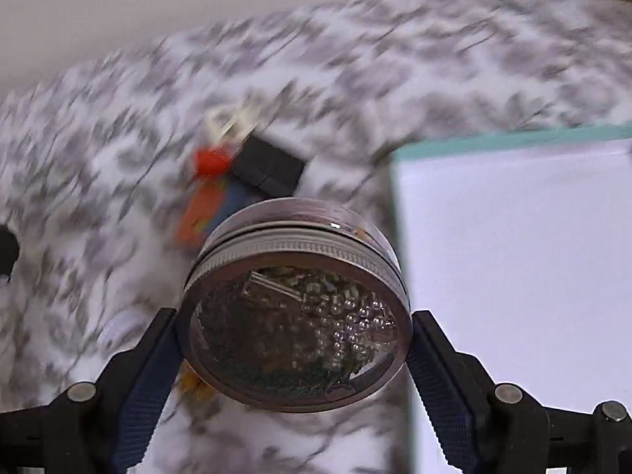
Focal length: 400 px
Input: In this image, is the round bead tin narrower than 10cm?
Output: yes
